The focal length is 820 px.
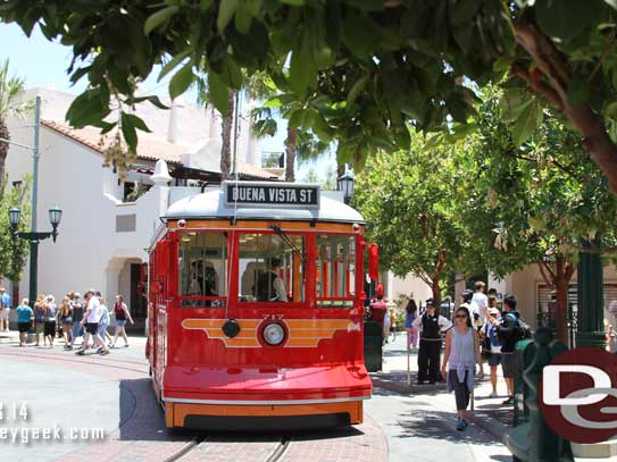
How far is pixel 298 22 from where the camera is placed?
2754mm

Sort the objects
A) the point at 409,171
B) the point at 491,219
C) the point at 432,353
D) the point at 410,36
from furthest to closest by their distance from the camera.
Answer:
the point at 409,171 > the point at 432,353 > the point at 491,219 > the point at 410,36

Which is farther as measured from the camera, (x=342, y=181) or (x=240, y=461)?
(x=342, y=181)

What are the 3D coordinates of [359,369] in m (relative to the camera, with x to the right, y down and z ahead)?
(0.67, 1.83, 10.88)

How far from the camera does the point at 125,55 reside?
2914 mm

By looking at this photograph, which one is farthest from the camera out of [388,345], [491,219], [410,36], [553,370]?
[388,345]

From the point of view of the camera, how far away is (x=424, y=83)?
3.63 meters

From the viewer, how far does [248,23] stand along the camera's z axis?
2.53 metres

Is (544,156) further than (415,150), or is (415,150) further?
(415,150)

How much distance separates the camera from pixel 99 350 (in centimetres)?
2468

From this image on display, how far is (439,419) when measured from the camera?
41.8 feet

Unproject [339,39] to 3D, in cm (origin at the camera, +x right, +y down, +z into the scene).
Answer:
(9, -58, 251)

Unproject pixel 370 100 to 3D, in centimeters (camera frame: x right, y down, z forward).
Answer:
(33, -69, 437)

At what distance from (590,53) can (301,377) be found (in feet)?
25.5

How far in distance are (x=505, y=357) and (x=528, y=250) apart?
1.81m

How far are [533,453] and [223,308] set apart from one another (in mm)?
7038

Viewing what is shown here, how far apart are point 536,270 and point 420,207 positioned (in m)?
12.2

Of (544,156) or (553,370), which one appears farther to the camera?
(544,156)

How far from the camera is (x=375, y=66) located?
390cm

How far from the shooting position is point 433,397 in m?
15.6

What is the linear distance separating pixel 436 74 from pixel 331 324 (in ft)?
24.2

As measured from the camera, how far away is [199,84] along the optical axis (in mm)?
3886

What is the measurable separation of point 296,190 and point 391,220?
11575mm
